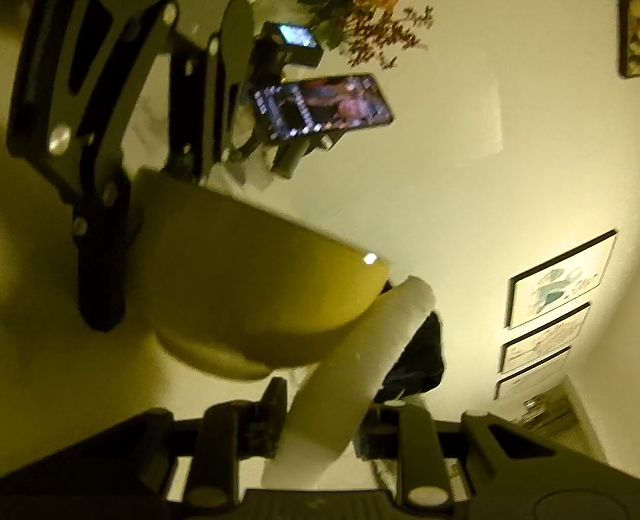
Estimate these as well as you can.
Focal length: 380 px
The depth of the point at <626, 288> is 2225 millimetres.
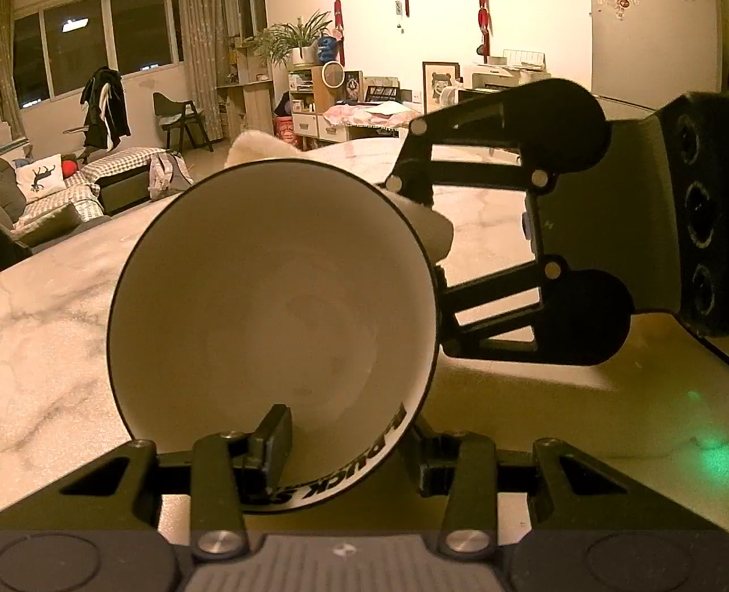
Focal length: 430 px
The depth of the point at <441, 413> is 205 millimetres.
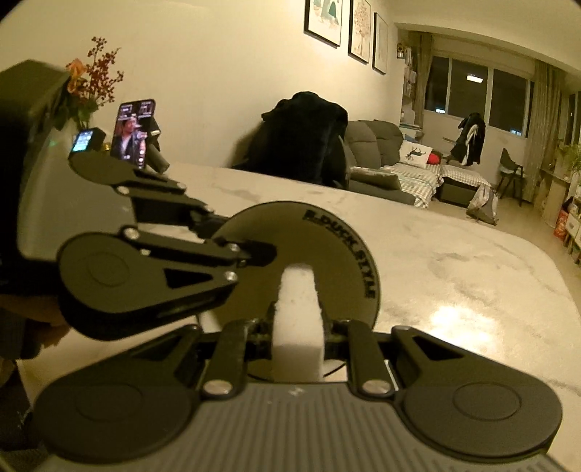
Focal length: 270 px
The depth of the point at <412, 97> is 4217 millimetres.
